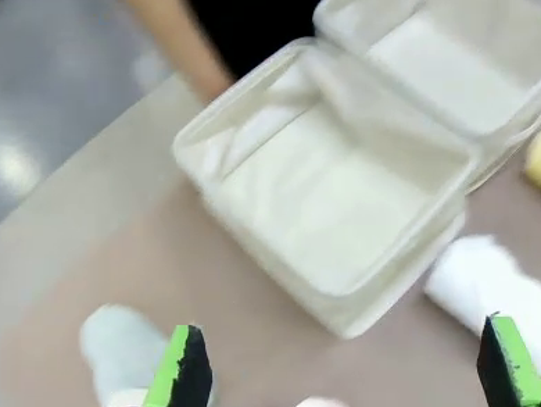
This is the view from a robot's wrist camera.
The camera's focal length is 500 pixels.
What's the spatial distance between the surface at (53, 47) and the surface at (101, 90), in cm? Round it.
I get 53 centimetres.
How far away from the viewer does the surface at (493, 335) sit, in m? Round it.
It's roughly 0.12 metres from the lens.
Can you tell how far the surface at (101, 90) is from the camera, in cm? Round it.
Depth: 207 centimetres.
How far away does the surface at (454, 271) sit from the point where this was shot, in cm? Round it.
The depth is 49 centimetres.
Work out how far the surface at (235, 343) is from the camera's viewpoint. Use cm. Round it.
I'd estimate 57 centimetres.
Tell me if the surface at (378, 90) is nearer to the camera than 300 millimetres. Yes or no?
no
